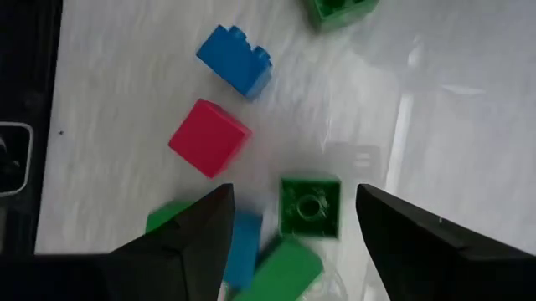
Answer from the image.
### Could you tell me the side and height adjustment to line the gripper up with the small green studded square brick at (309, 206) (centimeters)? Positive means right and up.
1.1, -2.1

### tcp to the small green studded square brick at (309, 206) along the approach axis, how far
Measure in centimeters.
2.8

